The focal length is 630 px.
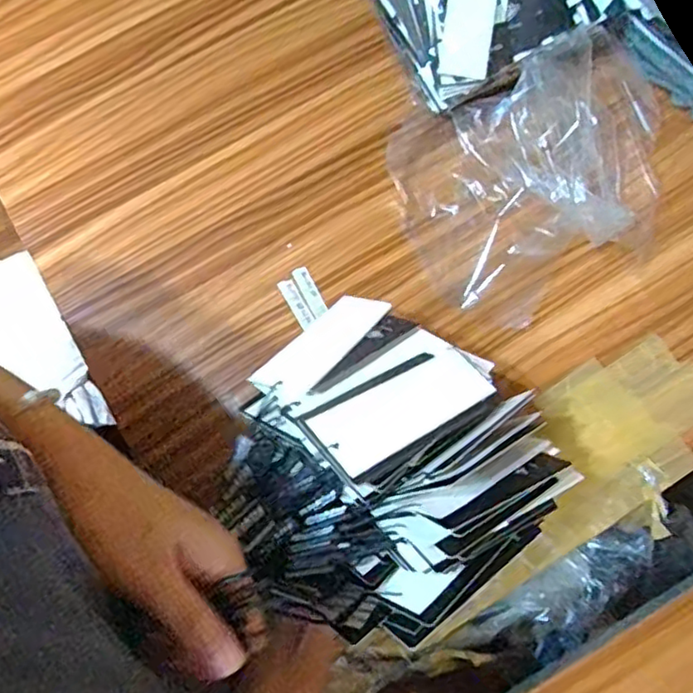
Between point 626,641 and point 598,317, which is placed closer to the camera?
point 626,641

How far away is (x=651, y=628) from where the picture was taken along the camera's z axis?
451 millimetres

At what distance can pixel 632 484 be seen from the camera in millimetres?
470

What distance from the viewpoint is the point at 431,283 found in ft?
1.69

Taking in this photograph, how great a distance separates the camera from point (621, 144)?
53.4cm

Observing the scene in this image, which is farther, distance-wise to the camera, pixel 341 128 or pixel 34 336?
pixel 34 336

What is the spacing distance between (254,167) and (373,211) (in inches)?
4.37

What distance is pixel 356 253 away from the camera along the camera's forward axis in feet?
1.72

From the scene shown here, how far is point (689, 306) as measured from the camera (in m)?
0.50

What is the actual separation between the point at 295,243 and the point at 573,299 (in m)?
0.23

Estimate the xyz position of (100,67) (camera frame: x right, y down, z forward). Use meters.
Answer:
(-0.223, -0.253, 0.574)

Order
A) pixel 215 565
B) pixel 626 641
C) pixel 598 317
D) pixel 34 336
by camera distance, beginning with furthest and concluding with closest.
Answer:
pixel 34 336
pixel 598 317
pixel 626 641
pixel 215 565

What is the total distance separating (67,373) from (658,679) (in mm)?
662

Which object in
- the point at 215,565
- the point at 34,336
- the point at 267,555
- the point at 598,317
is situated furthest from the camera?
the point at 34,336

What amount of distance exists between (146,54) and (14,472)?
48.5 centimetres

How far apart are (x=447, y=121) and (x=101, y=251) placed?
314 mm

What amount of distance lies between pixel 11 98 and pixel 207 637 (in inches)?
20.77

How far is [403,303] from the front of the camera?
0.51m

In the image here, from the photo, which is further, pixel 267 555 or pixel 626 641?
pixel 626 641

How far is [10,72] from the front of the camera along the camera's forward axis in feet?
1.89

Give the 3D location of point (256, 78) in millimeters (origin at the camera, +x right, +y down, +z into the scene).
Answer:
(-80, -240, 565)

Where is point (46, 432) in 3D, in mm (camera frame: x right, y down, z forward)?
(-130, 37, 274)

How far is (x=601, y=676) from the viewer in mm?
444
